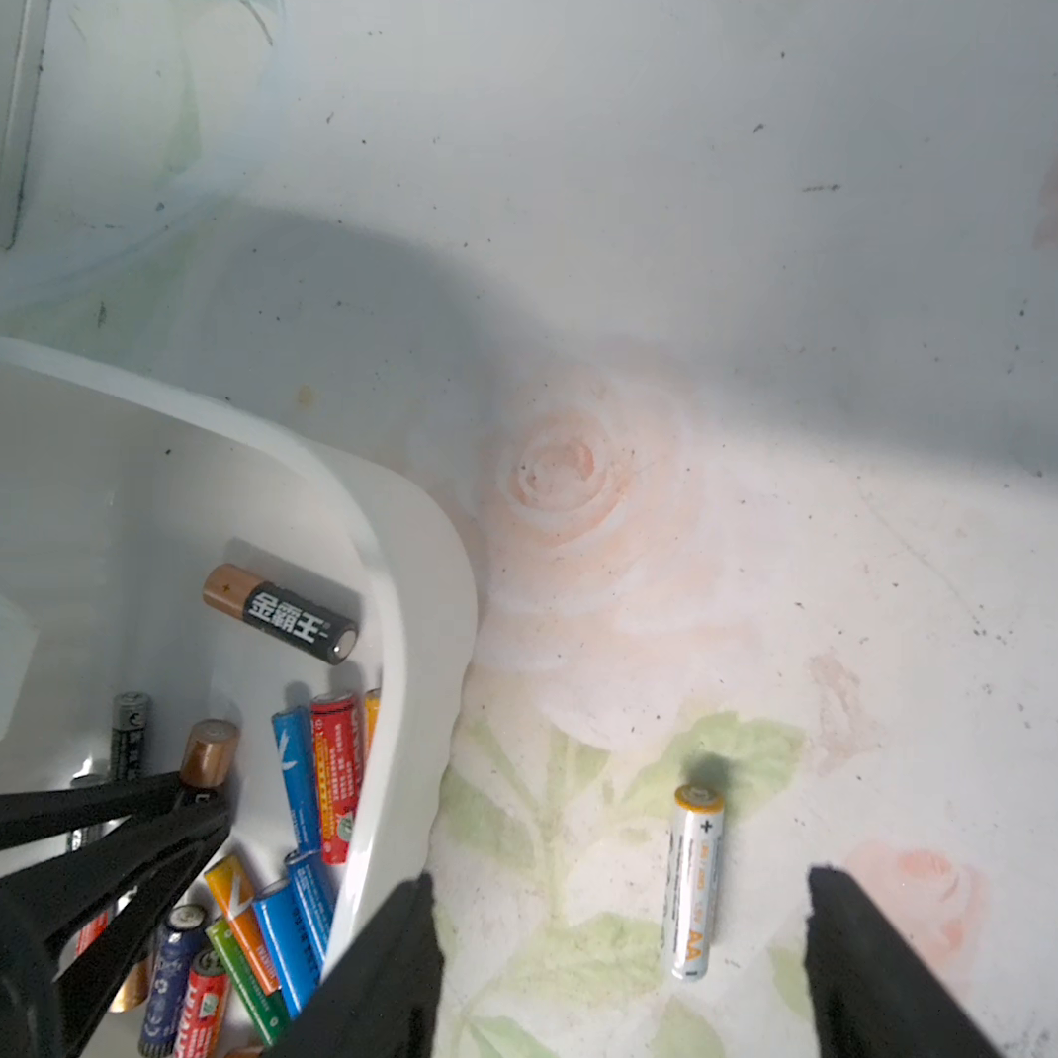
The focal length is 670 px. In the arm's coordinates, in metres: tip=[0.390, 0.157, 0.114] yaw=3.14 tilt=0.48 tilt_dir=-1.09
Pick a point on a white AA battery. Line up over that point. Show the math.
White AA battery: at (698, 804)
Where the gripper would land: (688, 688)
Gap right in the picture ≈ 0.004 m
Gap up in the picture ≈ -0.028 m
Picture right, in the arm's axes = (cos(yaw), sin(yaw)) = (cos(3.14), sin(3.14)) = (-1.000, 0.002)
Picture up, in the arm's axes = (-sin(yaw), cos(yaw)) = (-0.002, -1.000)
Move = gap right * picture right + gap up * picture up = 0.004 * (-1.000, 0.002) + (-0.028) * (-0.002, -1.000) = (-0.004, 0.028) m
Target = tip + move = (0.390, 0.157) + (-0.004, 0.028) = (0.386, 0.185) m
Length of the move = sqrt((-0.004)^2 + 0.028^2) = 0.028 m
Lined up before the move (within 0.02 m)? 0.028 >= 0.02, so no
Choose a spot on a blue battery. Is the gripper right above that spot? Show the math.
Blue battery: at (290, 721)
Where the gripper would land: (688, 688)
Gap right in the picture ≈ -0.128 m
Gap up in the picture ≈ -0.017 m
Picture right, in the arm's axes = (cos(yaw), sin(yaw)) = (cos(3.14), sin(3.14)) = (-1.000, 0.002)
Picture up, in the arm's axes = (-sin(yaw), cos(yaw)) = (-0.002, -1.000)
Move = gap right * picture right + gap up * picture up = -0.128 * (-1.000, 0.002) + (-0.017) * (-0.002, -1.000) = (0.128, 0.017) m
Target = tip + move = (0.390, 0.157) + (0.128, 0.017) = (0.518, 0.174) m
Length of the move = sqrt(0.128^2 + 0.017^2) = 0.129 m
Lined up (within 0.02 m)? 0.129 >= 0.02, so no
